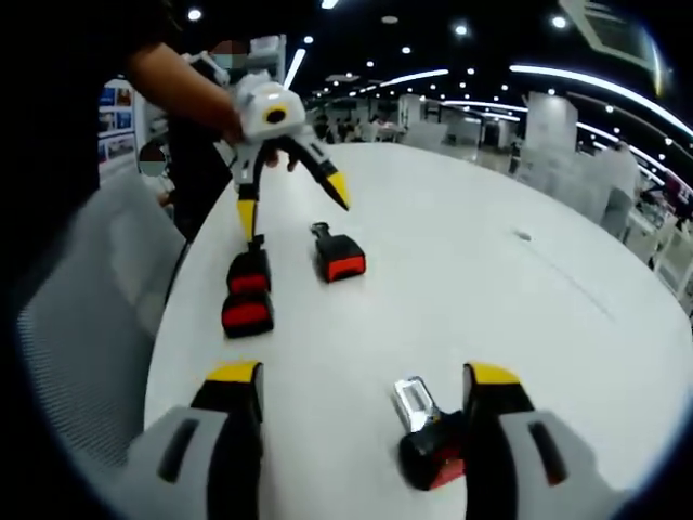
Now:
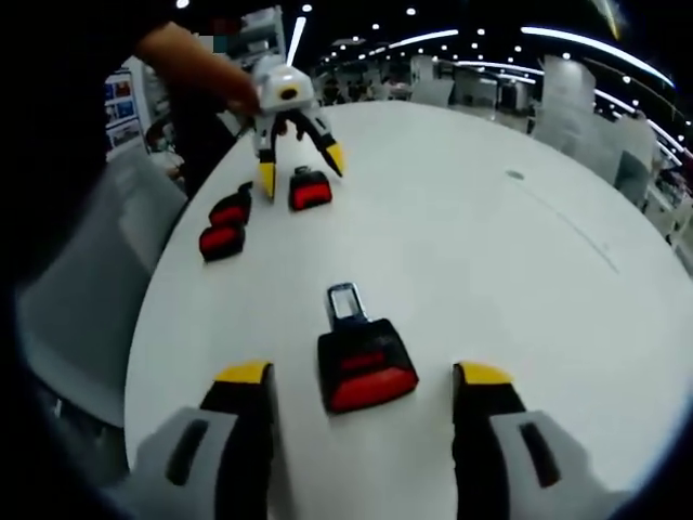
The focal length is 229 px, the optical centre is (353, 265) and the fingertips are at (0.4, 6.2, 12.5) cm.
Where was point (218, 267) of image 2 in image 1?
[243, 344]
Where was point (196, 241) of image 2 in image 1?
[218, 313]
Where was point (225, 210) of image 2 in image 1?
[247, 277]
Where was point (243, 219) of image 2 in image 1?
[265, 287]
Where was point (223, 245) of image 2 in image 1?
[251, 322]
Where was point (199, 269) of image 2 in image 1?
[218, 341]
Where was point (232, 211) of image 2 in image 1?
[255, 280]
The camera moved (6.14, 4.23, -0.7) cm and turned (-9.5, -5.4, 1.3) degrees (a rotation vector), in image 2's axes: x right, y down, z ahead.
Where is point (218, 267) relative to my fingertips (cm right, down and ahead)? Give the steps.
Match in image 1: (243, 344)
Lens distortion: too large to triangulate
Depth ~ 21.1 cm
Right of the camera ~ -14.3 cm
Down from the camera ~ 0.2 cm
Offset = (right, down, depth) - fingertips = (-14.3, 0.2, 21.1) - (0.4, 6.2, 12.5) = (-14.7, -6.0, 8.6) cm
Is that point where the fingertips would close? no
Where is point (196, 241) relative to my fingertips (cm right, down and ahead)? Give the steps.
Match in image 1: (218, 313)
Lens distortion: too large to triangulate
Depth ~ 25.6 cm
Right of the camera ~ -21.3 cm
Down from the camera ~ -3.3 cm
Offset = (right, down, depth) - fingertips = (-21.3, -3.3, 25.6) - (0.4, 6.2, 12.5) = (-21.7, -9.5, 13.1) cm
Is that point where the fingertips would close? no
